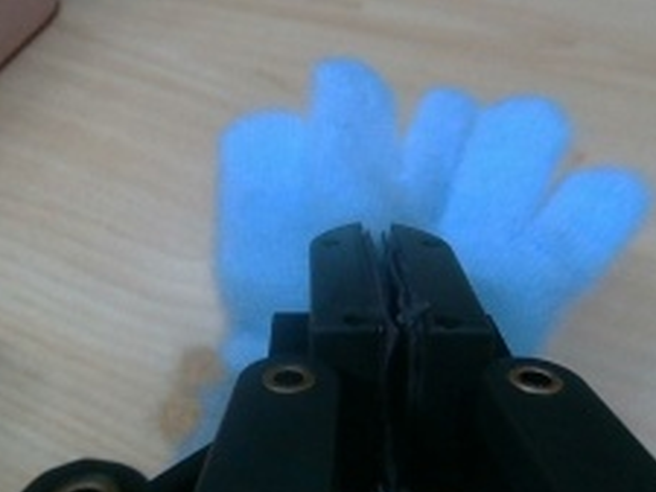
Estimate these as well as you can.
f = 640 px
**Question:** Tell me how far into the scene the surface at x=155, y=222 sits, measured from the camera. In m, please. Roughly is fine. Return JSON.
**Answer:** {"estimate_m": 0.24}

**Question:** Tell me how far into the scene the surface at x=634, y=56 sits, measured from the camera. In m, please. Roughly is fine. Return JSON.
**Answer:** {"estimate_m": 0.26}

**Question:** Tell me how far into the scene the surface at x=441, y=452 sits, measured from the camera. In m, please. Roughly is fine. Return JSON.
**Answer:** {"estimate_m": 0.08}

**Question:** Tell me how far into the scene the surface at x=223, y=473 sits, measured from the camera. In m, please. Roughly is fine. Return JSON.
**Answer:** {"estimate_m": 0.06}

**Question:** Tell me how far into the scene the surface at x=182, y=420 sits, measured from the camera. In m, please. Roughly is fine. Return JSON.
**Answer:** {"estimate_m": 0.19}

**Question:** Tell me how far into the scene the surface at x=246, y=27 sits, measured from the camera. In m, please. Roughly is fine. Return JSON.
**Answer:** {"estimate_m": 0.30}

